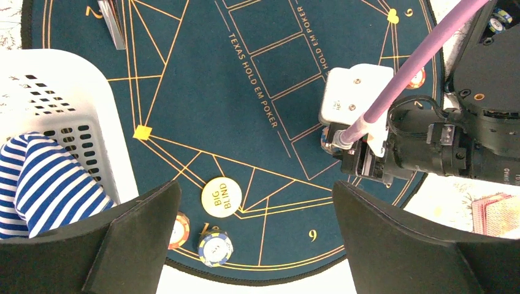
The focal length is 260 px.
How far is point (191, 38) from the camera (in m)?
0.321
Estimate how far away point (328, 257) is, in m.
0.384
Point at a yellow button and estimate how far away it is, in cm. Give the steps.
Location: (221, 199)
Edges: (221, 177), (221, 217)
Span in pixels = 217 - 177 = 40 px
True span ~ 5.1 cm
Distance = focal length * true span / span in pixels = 260 * 5.1 / 40 = 33.1 cm
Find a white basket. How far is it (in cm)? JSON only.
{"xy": [56, 97], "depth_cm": 23.7}
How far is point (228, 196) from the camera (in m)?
0.333
